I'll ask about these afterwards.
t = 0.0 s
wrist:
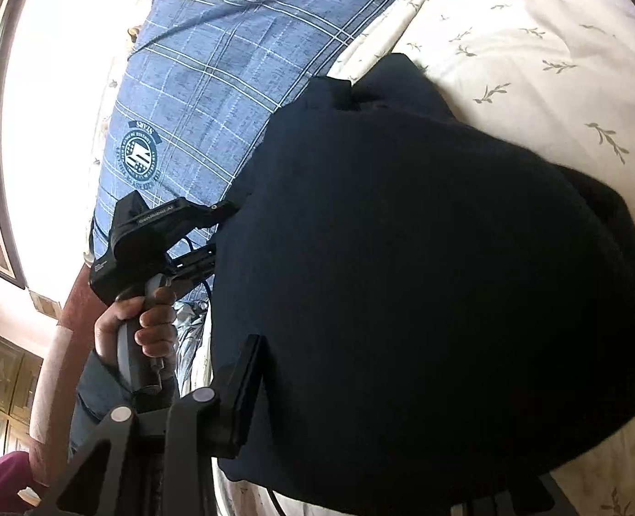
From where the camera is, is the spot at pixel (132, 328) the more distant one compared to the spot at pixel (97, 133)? No
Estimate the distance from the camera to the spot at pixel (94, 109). 605 mm
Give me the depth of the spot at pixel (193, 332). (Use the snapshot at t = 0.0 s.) 664 mm
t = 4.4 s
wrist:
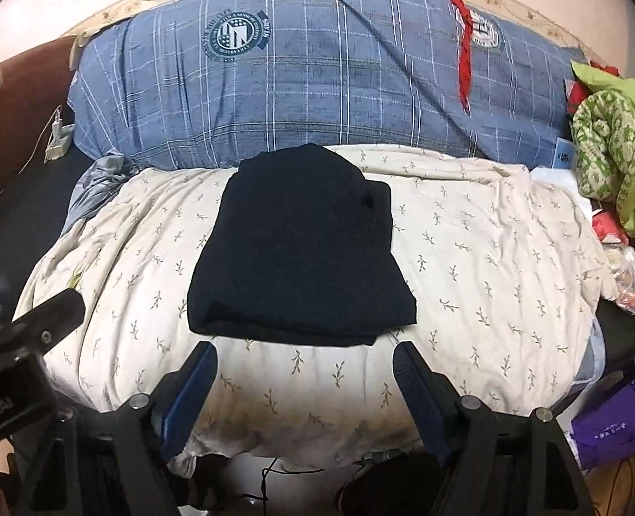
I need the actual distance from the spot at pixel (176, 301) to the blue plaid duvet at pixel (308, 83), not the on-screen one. 511 mm
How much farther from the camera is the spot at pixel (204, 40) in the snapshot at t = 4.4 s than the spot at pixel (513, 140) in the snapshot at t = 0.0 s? 359 mm
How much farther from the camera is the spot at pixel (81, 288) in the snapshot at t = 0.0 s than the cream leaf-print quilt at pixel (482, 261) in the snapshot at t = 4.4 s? 427 mm
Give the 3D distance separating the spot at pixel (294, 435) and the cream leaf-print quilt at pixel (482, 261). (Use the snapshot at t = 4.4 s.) 339 mm
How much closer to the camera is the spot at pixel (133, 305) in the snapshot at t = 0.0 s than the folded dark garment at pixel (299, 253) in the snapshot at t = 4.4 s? 94 mm
